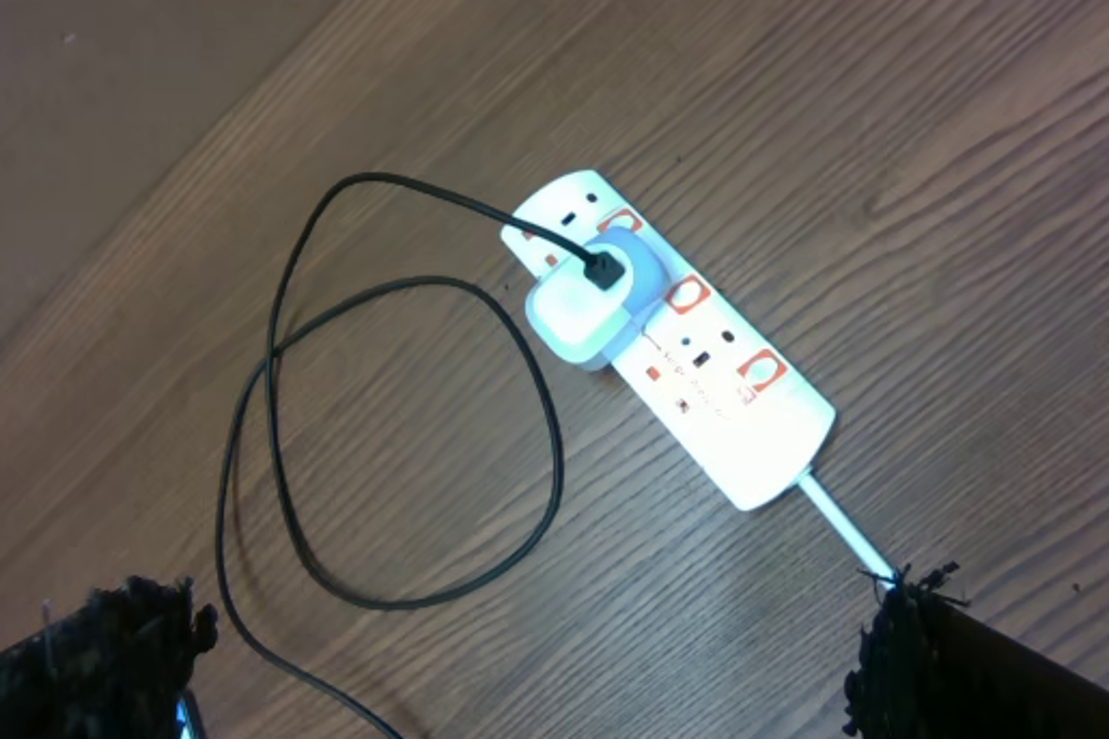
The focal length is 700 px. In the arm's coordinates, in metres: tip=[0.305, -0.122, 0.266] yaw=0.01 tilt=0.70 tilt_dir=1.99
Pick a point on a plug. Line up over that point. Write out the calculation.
Plug: pixel (586, 307)
Where the gripper would land: (715, 540)
Gap right in the picture ≈ -0.051 m
Gap up in the picture ≈ 0.111 m
Picture right, in the arm's axes = (cos(yaw), sin(yaw)) = (cos(0.01), sin(0.01)) = (1.000, 0.010)
Picture up, in the arm's axes = (-sin(yaw), cos(yaw)) = (-0.010, 1.000)
Move = gap right × picture right + gap up × picture up = -0.051 × (1.000, 0.010) + 0.111 × (-0.010, 1.000) = (-0.052, 0.110) m
New position = tip + move = (0.305, -0.122) + (-0.052, 0.110) = (0.253, -0.012) m
Length of the move = √((-0.052)² + 0.110²) = 0.122 m
Lined up to begin with (within 0.02 m)? 0.122 ≥ 0.02, so no
